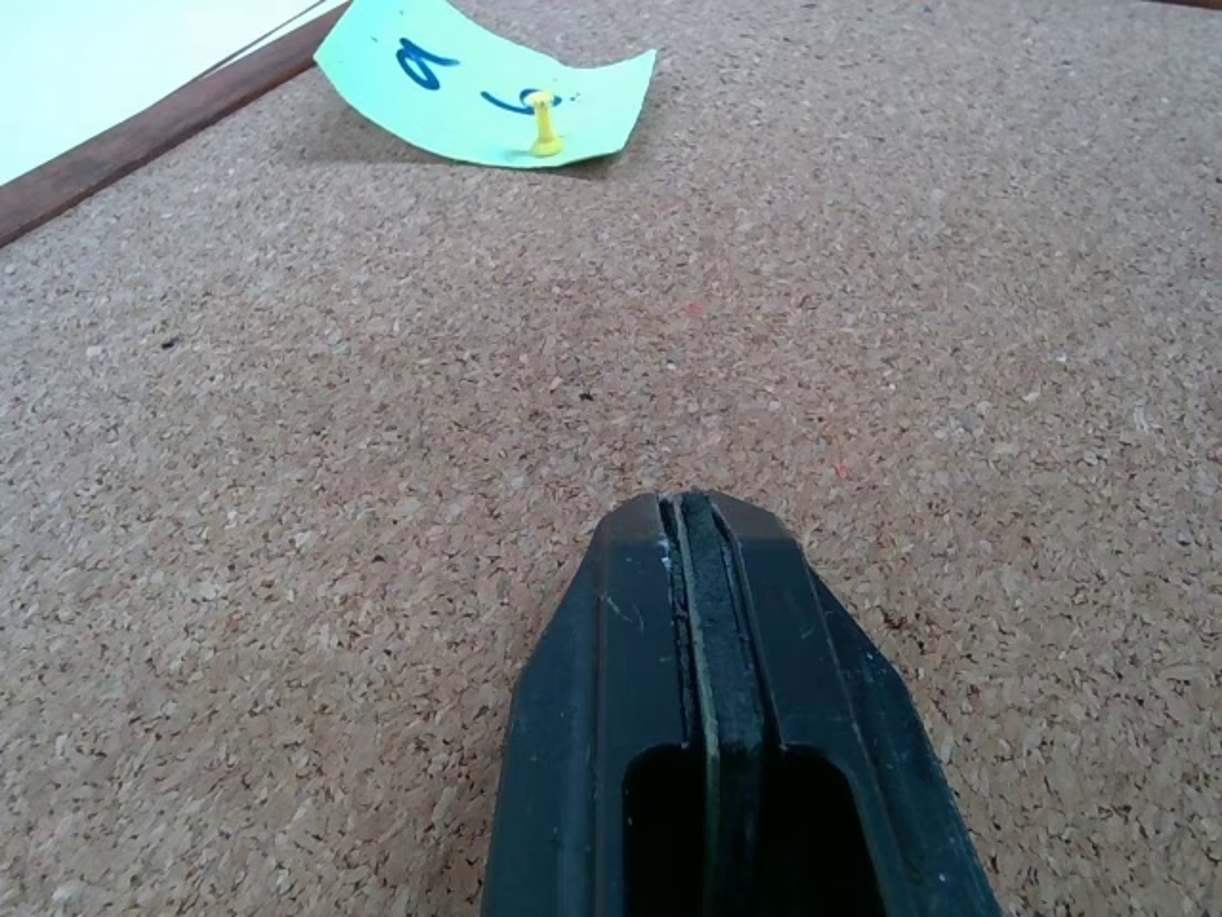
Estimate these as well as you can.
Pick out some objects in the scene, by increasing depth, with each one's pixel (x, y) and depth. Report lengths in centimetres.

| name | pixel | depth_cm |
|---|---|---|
| yellow push pin | [548, 142] | 17.9 |
| green paper note | [422, 71] | 18.8 |

